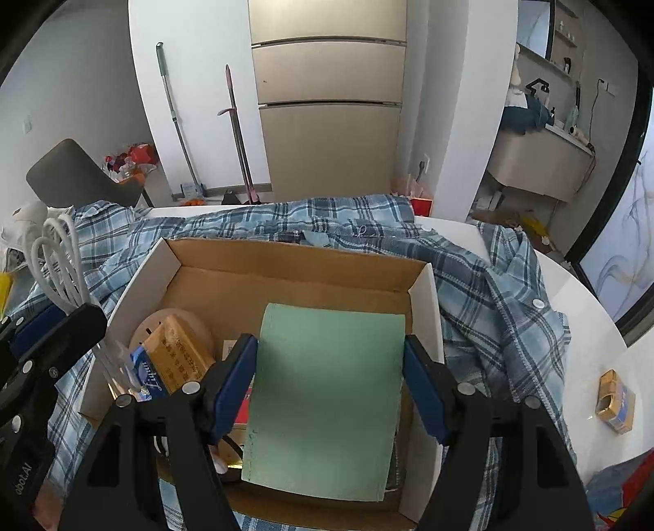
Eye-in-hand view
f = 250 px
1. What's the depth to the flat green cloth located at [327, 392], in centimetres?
Around 10.4 cm.
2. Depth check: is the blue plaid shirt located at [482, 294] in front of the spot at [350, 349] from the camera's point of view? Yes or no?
No.
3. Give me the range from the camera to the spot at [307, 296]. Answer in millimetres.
That's 206 mm.
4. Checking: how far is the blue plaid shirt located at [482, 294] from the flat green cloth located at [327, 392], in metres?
roughly 0.149 m
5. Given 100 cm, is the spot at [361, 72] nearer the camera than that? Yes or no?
Yes.
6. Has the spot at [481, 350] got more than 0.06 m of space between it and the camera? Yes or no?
Yes.
